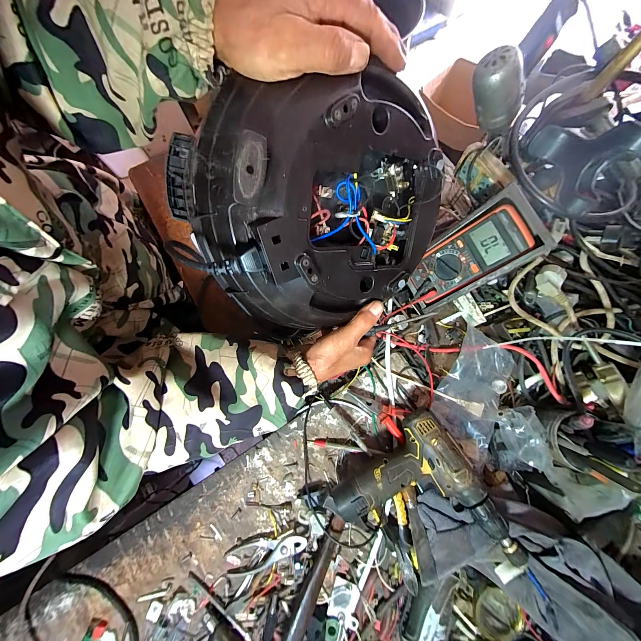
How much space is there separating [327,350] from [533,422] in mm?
355

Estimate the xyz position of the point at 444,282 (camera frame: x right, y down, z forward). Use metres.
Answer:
(0.217, -0.066, 0.475)

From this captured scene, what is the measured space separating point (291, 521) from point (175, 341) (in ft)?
1.090

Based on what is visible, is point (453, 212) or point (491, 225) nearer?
point (491, 225)

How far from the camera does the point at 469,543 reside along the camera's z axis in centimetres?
37.8

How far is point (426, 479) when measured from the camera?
387 millimetres

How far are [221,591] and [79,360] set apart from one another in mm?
422

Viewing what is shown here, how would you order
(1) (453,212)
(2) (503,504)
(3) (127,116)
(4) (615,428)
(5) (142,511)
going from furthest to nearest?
(1) (453,212)
(5) (142,511)
(2) (503,504)
(4) (615,428)
(3) (127,116)

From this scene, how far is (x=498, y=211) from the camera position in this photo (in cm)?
40.7

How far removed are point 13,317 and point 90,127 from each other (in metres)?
0.215

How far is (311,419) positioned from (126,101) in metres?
0.459

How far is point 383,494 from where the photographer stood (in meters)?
0.377

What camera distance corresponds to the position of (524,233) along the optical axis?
0.395 m

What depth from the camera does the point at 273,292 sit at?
27.3 cm

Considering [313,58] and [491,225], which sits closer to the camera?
[313,58]

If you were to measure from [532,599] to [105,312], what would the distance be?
2.213 ft

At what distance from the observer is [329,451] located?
17.79 inches

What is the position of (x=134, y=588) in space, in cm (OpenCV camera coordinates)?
(-29.5, 42.4, 43.0)

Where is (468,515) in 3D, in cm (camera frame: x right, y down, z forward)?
(21.0, 27.7, 38.6)

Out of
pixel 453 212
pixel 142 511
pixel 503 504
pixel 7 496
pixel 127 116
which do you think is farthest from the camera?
pixel 453 212

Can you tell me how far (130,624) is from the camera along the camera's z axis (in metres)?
0.414

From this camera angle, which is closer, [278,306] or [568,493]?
[278,306]

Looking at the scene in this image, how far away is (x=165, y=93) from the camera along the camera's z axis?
215 millimetres
